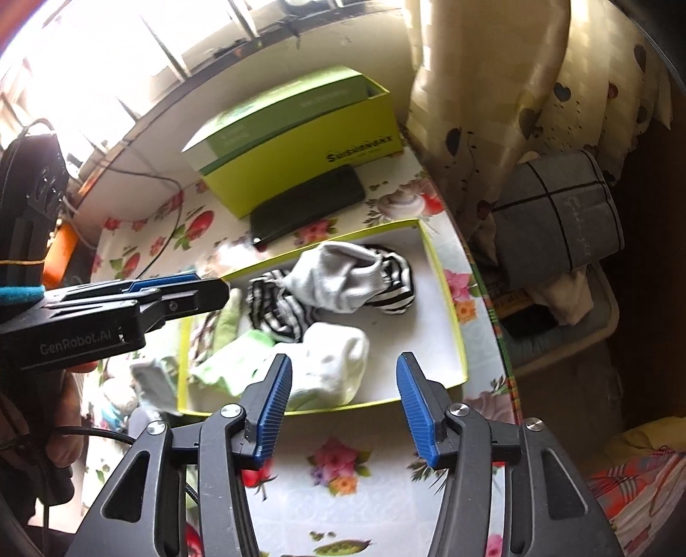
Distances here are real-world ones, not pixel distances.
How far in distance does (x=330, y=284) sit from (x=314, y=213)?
146 mm

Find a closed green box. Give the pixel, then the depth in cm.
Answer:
[300, 137], 29.0 cm

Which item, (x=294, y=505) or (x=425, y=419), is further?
(x=294, y=505)

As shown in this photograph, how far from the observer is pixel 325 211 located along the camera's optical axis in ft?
1.031

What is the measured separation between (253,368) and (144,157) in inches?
20.42

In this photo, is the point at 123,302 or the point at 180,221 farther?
the point at 180,221

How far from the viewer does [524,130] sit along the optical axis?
0.732 ft

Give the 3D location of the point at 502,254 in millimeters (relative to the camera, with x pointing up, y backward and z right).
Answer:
(66, -415, 291)

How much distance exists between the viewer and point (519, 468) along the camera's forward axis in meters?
0.053

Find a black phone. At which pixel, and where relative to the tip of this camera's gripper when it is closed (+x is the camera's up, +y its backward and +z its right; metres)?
(308, 206), offset (0.145, -0.194, -0.044)

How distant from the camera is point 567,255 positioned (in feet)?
1.181

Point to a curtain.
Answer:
[514,86]

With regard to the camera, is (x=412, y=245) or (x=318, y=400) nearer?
(x=318, y=400)

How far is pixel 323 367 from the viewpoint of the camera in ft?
0.599

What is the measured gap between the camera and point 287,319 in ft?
0.760

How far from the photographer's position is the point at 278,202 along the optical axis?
0.350 meters

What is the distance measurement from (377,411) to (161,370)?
22.5cm

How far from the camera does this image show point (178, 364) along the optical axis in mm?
244

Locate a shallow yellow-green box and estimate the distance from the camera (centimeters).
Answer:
(447, 302), 19.8 centimeters

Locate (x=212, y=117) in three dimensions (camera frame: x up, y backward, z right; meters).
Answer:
(0.293, -0.333, -0.218)

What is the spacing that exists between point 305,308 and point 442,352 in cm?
12.6
